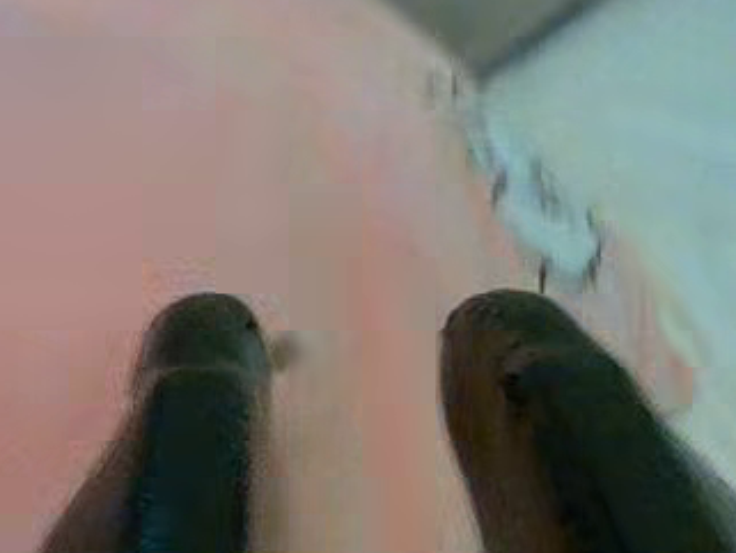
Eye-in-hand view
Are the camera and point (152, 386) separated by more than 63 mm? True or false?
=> True
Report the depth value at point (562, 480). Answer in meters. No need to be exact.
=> Roughly 0.07 m from the viewpoint.
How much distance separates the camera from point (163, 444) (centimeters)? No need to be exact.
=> It's 7 cm away.
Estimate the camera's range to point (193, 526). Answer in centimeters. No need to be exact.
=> The camera is 6 cm from point (193, 526).
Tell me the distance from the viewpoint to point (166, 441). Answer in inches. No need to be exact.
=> The camera is 3 in from point (166, 441).
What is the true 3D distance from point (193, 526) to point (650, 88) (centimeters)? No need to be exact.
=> Somewhere around 49 cm.
